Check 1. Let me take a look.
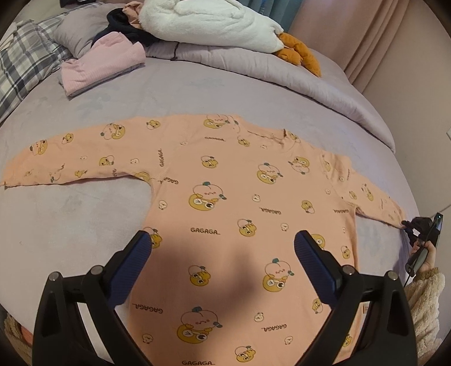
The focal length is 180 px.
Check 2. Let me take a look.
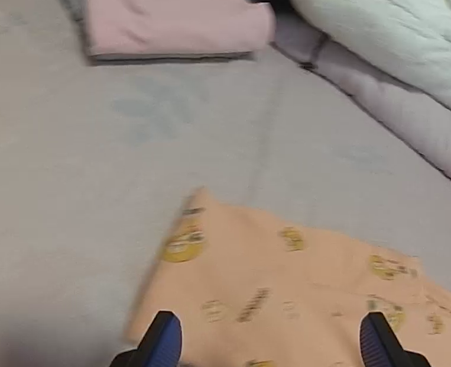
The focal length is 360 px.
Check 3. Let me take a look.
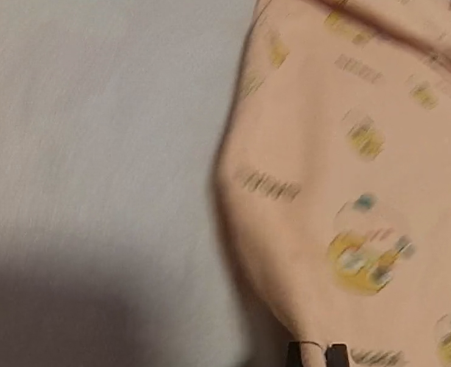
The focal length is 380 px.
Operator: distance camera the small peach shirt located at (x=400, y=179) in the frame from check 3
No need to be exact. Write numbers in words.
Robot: nineteen centimetres
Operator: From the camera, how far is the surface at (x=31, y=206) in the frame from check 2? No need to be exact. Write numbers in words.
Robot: twenty-four centimetres
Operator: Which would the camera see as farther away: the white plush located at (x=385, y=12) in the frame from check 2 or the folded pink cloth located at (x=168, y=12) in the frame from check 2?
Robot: the white plush
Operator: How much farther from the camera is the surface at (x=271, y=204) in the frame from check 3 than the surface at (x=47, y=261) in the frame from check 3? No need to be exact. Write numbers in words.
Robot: three centimetres
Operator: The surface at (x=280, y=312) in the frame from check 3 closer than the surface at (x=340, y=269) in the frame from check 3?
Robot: yes
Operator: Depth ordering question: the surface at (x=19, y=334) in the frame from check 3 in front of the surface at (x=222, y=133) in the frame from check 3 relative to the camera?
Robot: yes
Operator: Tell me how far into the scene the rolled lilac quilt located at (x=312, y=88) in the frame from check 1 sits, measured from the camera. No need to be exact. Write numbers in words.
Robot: fifty-one centimetres
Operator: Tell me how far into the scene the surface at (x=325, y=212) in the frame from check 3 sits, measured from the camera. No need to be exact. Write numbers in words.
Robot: sixteen centimetres
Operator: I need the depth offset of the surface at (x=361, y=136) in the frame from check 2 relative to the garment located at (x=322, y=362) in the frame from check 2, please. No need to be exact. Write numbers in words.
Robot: twenty-seven centimetres
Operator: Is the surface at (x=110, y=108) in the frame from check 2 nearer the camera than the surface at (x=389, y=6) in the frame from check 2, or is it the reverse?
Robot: the surface at (x=110, y=108) in the frame from check 2
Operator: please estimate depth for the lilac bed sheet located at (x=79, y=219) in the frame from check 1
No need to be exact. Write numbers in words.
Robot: seventeen centimetres
